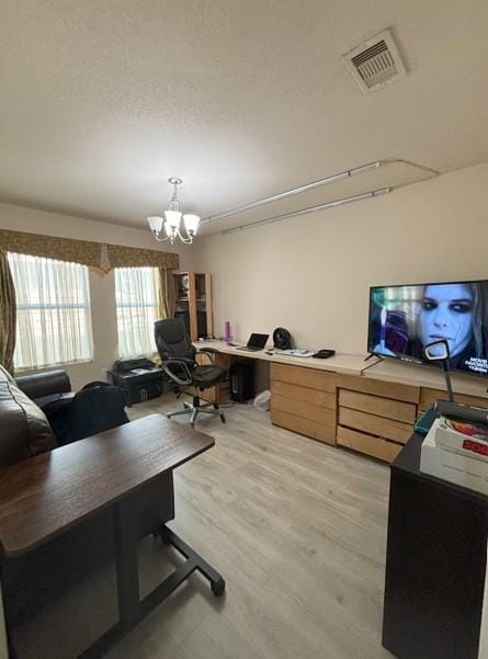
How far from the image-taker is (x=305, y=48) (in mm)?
1163

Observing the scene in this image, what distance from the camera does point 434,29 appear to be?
1.08 meters

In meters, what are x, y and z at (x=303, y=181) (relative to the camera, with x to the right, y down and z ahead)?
(0.51, -1.28, 2.44)

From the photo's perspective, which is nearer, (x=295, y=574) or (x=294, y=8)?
(x=294, y=8)

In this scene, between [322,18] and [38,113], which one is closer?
[322,18]

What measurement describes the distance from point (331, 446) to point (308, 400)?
0.45 meters

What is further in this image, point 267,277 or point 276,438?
point 267,277

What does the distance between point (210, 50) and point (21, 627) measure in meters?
2.47

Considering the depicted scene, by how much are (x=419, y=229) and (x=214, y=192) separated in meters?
1.87

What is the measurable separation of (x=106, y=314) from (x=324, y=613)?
11.9ft

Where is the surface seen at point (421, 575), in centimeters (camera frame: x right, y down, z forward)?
(61, 84, 97)

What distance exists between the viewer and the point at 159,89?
137 centimetres

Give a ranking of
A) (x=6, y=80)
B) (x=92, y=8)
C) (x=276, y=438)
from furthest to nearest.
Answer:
1. (x=276, y=438)
2. (x=6, y=80)
3. (x=92, y=8)

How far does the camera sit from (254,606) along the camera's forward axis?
4.11 ft

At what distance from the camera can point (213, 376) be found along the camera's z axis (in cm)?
309

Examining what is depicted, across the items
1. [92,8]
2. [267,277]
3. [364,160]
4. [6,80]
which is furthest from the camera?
[267,277]

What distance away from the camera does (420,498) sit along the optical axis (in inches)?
37.4

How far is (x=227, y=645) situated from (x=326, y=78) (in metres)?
2.46

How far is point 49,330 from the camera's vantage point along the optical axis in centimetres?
330

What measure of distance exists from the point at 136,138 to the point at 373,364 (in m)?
2.45

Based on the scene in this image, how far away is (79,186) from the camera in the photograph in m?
2.52

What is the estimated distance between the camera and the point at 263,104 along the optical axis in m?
1.48

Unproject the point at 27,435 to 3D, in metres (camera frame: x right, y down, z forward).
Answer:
(-0.84, 0.41, 1.10)
